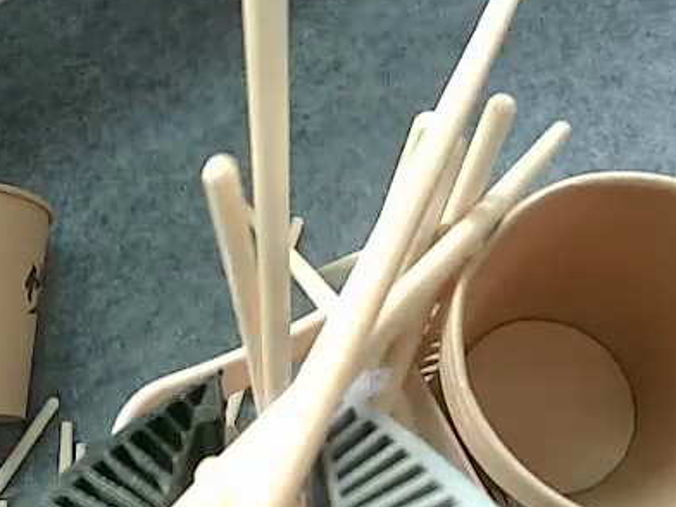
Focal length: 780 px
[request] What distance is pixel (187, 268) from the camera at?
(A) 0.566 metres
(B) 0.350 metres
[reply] (B) 0.350 metres
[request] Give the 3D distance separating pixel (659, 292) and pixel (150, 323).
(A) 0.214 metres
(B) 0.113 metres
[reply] (A) 0.214 metres
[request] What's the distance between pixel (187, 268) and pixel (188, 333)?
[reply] 0.032 metres
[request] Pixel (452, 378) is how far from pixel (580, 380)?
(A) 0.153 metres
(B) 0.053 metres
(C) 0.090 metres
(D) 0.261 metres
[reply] (C) 0.090 metres
